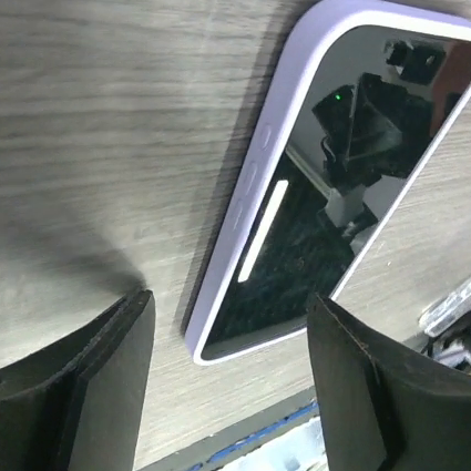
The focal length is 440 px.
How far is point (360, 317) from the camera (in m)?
0.311
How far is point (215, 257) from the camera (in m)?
0.150
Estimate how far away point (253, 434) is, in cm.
40.1
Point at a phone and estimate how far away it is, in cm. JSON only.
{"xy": [375, 78], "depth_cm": 11.5}
